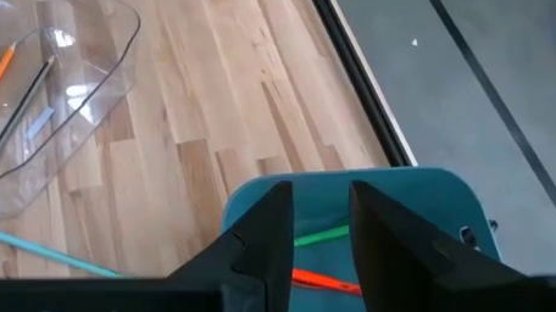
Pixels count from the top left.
What's the distance from the claw tips to the teal bin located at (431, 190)?
approximately 37.8 centimeters
Give me the in-plane correction for aiming the gripper at the green pen.
5.0 centimeters right; 23.3 centimeters down
Would a 68 centimeters advance of the TCP along its approach vector fall short of the green pen?
no
